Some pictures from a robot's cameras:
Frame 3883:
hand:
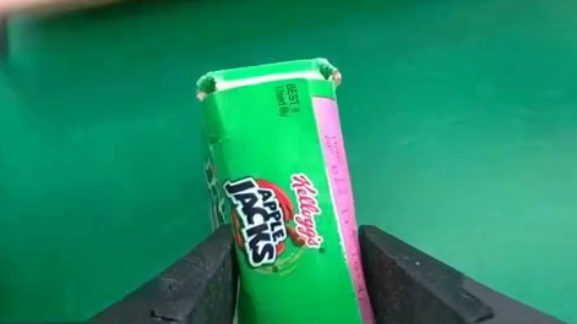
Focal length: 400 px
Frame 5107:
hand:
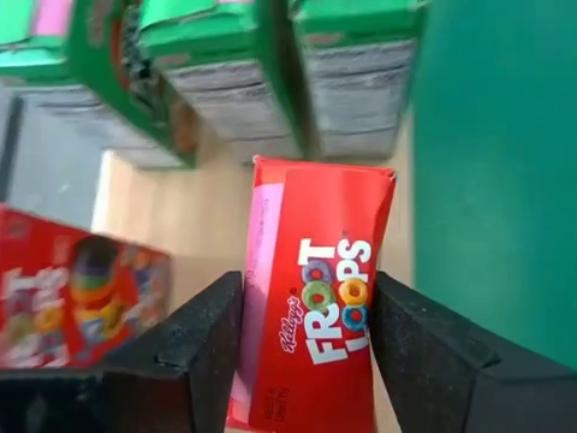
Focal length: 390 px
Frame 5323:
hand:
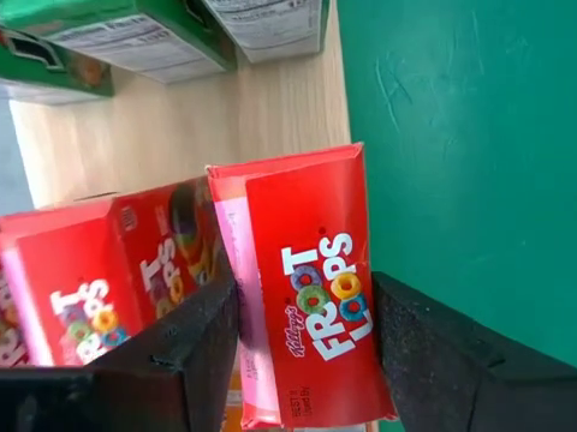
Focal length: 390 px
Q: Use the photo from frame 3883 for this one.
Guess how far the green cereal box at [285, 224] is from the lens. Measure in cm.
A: 8.8
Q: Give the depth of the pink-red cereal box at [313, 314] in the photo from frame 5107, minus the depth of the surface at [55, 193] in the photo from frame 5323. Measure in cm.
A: -14.3
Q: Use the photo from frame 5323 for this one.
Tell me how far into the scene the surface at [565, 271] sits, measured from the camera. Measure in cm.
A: 26.1
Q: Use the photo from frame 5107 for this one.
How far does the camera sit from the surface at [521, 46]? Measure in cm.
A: 27.2
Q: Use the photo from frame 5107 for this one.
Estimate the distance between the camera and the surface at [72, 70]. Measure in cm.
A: 14.1
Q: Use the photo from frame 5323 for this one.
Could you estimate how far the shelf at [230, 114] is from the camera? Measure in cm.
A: 21.6
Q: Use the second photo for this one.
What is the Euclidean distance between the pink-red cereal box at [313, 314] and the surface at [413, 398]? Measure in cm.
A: 2.7
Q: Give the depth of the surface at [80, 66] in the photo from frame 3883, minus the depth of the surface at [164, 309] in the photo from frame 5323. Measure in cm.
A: 10.6
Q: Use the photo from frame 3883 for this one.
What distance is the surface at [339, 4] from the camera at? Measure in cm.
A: 25.6
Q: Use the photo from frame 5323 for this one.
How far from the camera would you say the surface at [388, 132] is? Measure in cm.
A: 25.5
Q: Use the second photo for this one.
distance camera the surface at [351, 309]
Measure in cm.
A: 9.1
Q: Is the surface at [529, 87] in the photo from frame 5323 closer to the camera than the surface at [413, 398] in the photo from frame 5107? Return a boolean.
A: false
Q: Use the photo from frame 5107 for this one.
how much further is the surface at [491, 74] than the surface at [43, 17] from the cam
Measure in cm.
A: 13.6
